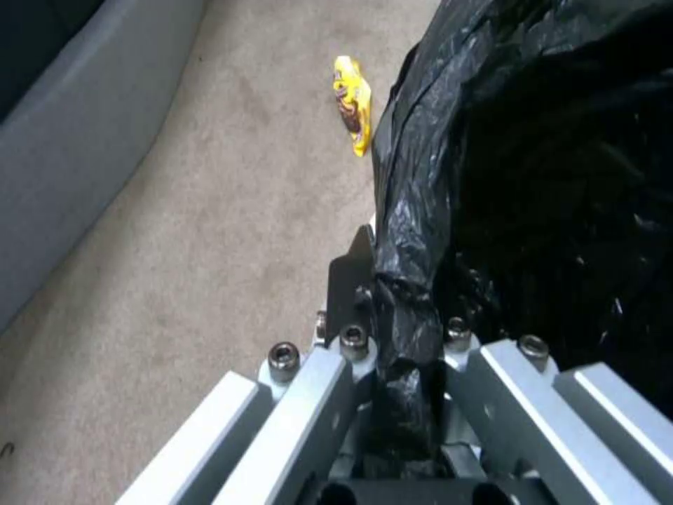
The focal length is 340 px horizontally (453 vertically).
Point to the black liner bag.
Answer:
[413, 232]

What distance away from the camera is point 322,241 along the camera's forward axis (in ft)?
1.794

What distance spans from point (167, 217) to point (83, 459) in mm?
304

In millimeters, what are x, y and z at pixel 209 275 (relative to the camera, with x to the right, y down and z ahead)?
(-199, 22, 543)

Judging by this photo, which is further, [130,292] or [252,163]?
[252,163]

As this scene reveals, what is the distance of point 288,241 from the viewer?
1.820 ft

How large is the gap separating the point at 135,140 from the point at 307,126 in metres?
0.331

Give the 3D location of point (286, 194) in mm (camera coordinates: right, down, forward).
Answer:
(-87, -82, 603)

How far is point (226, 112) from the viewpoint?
2.399 ft

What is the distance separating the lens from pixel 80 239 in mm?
607

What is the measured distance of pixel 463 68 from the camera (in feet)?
0.366

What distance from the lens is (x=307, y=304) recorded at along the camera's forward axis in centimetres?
49.9

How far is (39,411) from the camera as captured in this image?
472mm

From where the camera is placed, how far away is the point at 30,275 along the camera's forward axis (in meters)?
0.543

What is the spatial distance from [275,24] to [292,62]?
14.9 cm

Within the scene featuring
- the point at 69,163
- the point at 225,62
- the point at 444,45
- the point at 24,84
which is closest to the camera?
the point at 444,45

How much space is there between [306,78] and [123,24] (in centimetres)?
34.8
